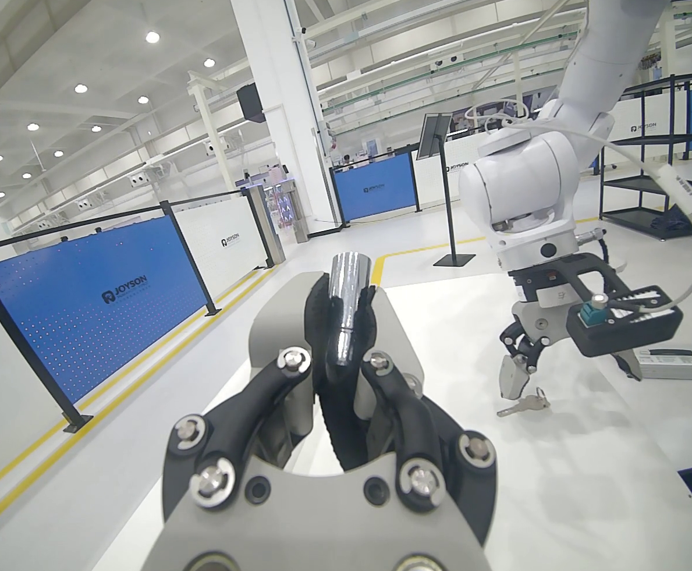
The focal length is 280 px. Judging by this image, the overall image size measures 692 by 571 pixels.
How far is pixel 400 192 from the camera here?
5144 millimetres

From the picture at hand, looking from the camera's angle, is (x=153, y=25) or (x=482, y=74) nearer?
(x=153, y=25)

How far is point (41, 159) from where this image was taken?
14.974 feet

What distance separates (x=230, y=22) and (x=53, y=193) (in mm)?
4564

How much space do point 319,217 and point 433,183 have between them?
2.09 meters

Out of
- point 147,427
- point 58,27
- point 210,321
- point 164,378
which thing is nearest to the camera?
point 147,427

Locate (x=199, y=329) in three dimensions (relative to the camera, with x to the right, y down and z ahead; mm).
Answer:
(-1395, 422, 2530)

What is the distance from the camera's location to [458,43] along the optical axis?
5.15 m

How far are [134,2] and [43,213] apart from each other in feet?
13.26

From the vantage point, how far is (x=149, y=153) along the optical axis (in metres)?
5.16

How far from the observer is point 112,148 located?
196.31 inches

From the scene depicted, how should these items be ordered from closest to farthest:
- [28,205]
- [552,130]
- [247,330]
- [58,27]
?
[552,130] < [247,330] < [58,27] < [28,205]

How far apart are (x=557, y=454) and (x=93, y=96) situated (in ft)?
22.57

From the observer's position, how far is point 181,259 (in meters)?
2.56

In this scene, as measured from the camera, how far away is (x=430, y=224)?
4069mm

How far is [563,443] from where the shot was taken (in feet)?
0.98

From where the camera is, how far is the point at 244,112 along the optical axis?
4620 mm

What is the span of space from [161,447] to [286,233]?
14.852ft

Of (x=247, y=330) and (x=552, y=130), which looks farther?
(x=247, y=330)

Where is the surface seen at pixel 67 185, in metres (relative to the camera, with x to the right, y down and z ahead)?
(-5.445, -1.994, 4.791)

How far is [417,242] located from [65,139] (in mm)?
6770

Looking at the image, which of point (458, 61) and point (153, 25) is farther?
point (458, 61)

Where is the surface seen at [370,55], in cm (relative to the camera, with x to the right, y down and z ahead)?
(48.7, -450.1, 544.2)
